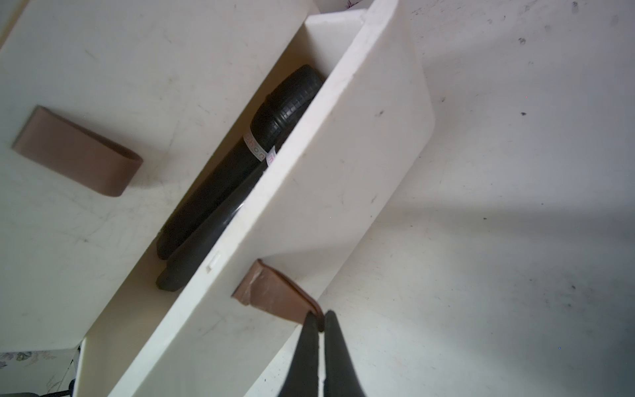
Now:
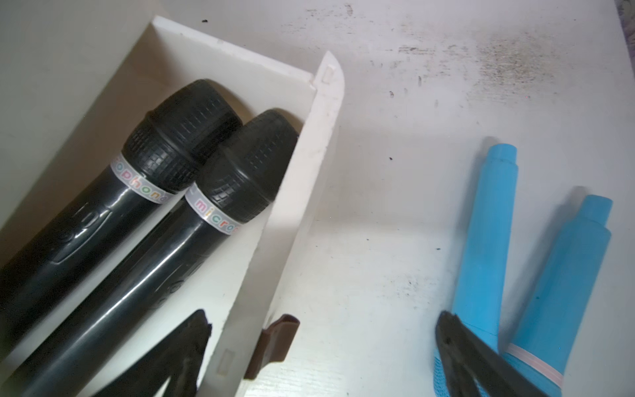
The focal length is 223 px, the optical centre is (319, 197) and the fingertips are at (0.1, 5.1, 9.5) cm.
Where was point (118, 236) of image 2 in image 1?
[236, 185]
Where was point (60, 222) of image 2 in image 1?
[212, 177]
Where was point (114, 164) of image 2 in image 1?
[245, 136]
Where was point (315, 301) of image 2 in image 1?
[405, 289]
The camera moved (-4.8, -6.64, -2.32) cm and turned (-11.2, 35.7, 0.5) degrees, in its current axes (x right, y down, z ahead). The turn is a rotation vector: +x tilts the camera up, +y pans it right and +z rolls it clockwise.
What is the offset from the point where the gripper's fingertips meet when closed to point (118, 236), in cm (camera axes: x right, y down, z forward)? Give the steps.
Match in image 1: (236, 185)
Lens distortion: small
Corrected for the turn = (236, 185) rotated by (11.2, -35.7, -0.5) degrees = (-26, 116)
Disparity in x = -26 - 118 = -144 px
Pixels from centre = -26 - 319 = -345 px
Depth = (focal length * move right - pixels from centre * move ahead) / disparity = (223 * (-4.8) - (-345) * (-2.32)) / (-144) = (-1070.4 - 800.4) / (-144) = -1870.8 / (-144) = 13.0 cm
Right of the camera ≈ -11.8 cm
Down from the camera ≈ 2.1 cm
Offset = (right, down, depth) - fingertips = (-11.8, 2.1, 13.0) - (0.1, 5.1, 9.5) = (-11.9, -3.0, 3.5) cm
If I closed now, would that point be between the fingertips? no
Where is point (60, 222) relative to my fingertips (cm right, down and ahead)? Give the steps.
Match in image 1: (212, 177)
Lens distortion: small
Corrected for the turn = (212, 177) rotated by (11.2, -35.7, -0.5) degrees = (-112, 92)
Disparity in x = -112 - 60 = -172 px
Pixels from centre = -112 - 319 = -431 px
Depth = (focal length * move right - pixels from centre * move ahead) / disparity = (223 * (-4.8) - (-431) * (-2.32)) / (-172) = (-1070.4 - 999.92) / (-172) = -2070.32 / (-172) = 12.0 cm
Right of the camera = (x - centre x) * depth / focal length = (60 - 319) * 12.0 / 223 = -13.9 cm
Down from the camera = (y - centre y) * depth / focal length = (222 - 197) * 12.0 / 223 = 1.3 cm
Offset = (right, down, depth) - fingertips = (-13.9, 1.3, 12.0) - (0.1, 5.1, 9.5) = (-14.0, -3.8, 2.5) cm
If I closed now, would that point be between the fingertips? no
